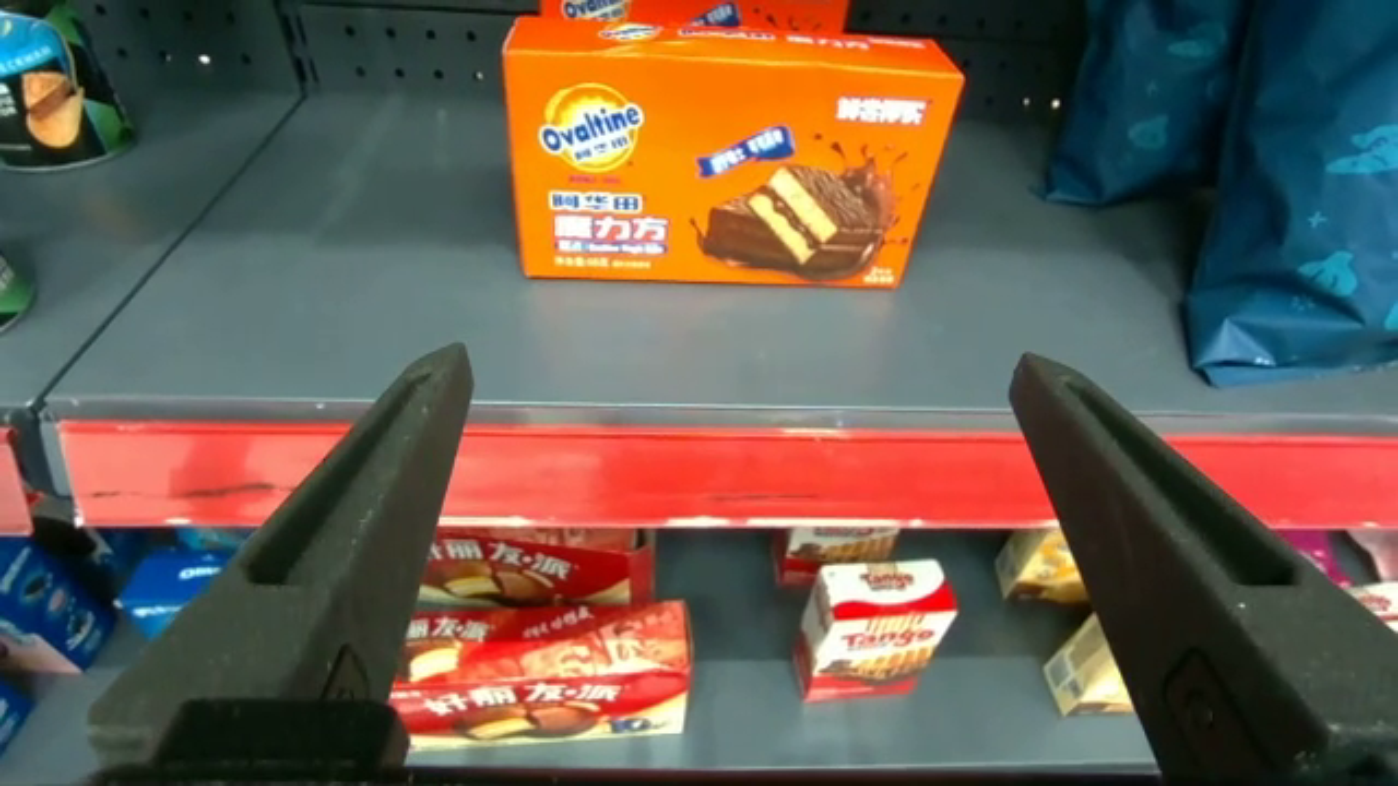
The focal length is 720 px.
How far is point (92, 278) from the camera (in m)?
0.32
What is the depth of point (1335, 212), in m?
0.28
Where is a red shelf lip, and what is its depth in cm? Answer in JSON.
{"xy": [721, 470], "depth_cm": 27.8}
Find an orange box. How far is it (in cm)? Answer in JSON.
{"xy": [732, 153], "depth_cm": 29.1}
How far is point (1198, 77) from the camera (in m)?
0.36
